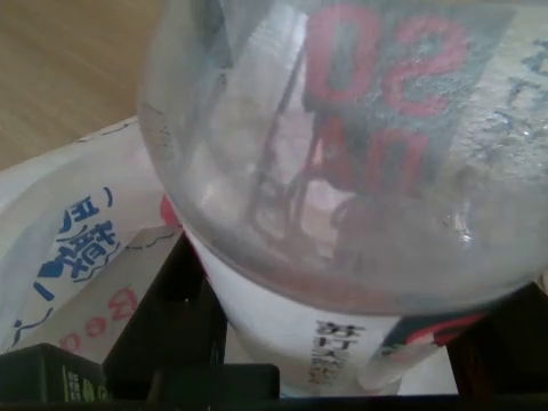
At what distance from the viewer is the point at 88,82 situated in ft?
0.838

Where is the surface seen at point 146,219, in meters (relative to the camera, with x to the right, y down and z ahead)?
(-0.081, 0.009, 0.242)

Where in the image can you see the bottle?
(385,171)

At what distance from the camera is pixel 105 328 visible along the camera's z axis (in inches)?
8.50

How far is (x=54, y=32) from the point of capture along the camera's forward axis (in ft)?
0.927

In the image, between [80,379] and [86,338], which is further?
[86,338]

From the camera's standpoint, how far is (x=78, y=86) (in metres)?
0.254

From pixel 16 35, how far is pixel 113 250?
183 millimetres

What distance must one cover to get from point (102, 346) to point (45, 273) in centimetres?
5.1

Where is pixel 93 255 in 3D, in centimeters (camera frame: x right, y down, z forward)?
(-10.6, 2.9, 22.4)

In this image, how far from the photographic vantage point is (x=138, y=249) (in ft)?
0.786

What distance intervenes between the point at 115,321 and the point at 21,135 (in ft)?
0.412

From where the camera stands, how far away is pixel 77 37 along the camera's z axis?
0.281m

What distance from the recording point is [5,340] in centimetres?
19.5

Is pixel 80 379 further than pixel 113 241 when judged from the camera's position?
No

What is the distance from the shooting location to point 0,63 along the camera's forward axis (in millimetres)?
264

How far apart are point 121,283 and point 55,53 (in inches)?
6.82

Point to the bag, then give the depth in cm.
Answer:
(53, 251), 20.4 cm
